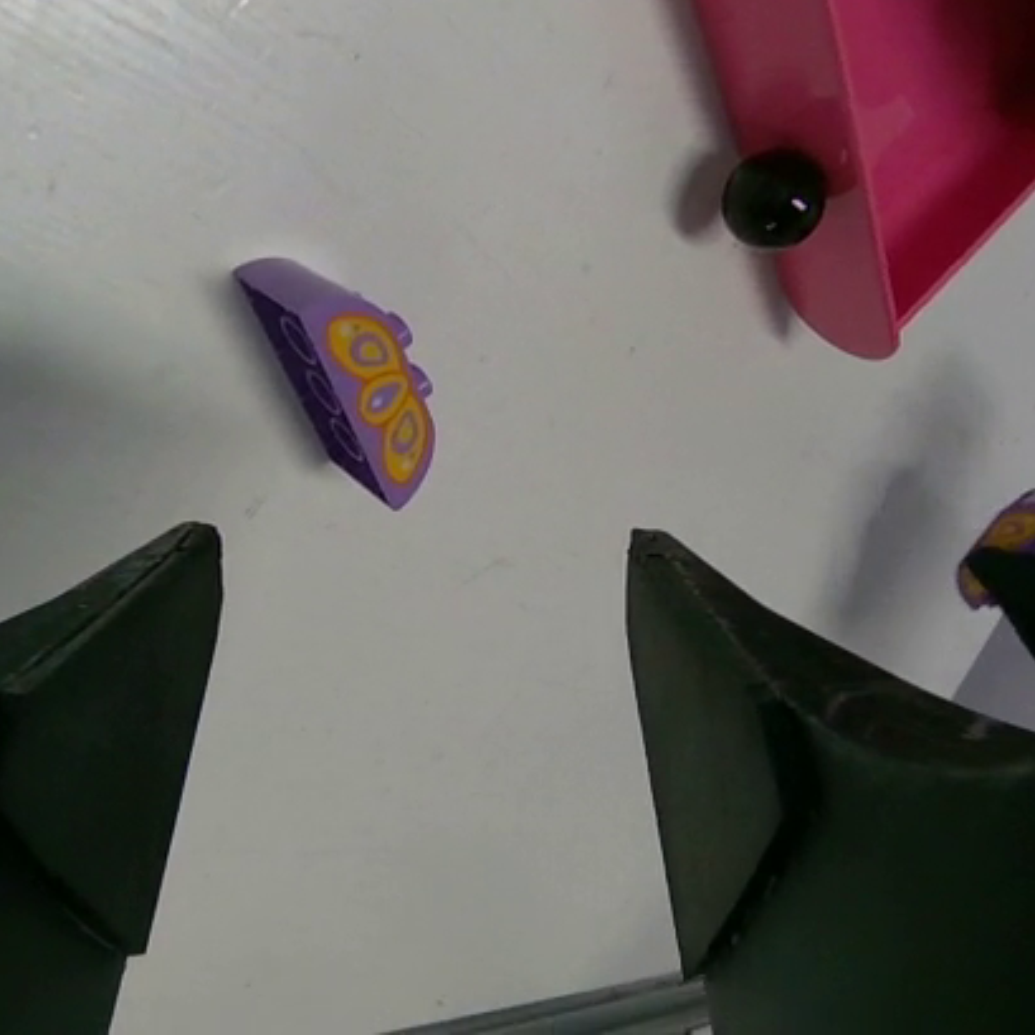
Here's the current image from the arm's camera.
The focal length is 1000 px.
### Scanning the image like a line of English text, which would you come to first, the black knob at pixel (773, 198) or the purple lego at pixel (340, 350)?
The purple lego.

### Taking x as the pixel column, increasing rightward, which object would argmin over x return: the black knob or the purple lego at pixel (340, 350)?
The purple lego.

